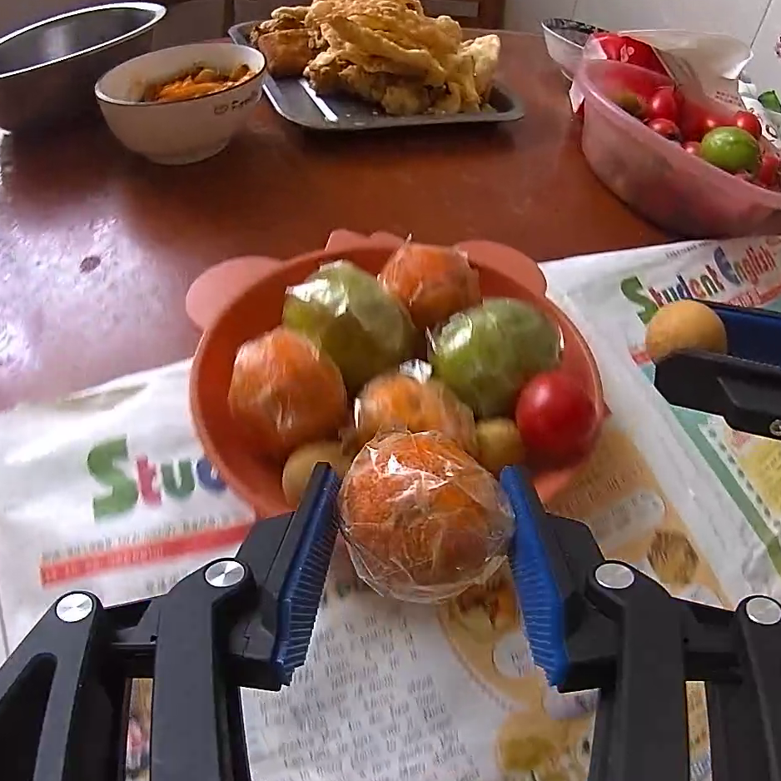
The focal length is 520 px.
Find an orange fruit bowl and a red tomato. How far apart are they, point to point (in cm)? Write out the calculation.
Orange fruit bowl: pixel (218, 400), depth ≈ 17.0 cm
Red tomato: pixel (555, 404), depth ≈ 17.1 cm
Difference across the image ≈ 11.6 cm
Depth difference = 17.1 - 17.0 = 0.1 cm
Straight-line distance = √(difference across the image² + depth difference²) = √(11.6² + 0.1²) = 11.6 cm
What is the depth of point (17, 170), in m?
0.272
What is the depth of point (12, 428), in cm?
15.8
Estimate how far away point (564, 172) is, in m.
0.363
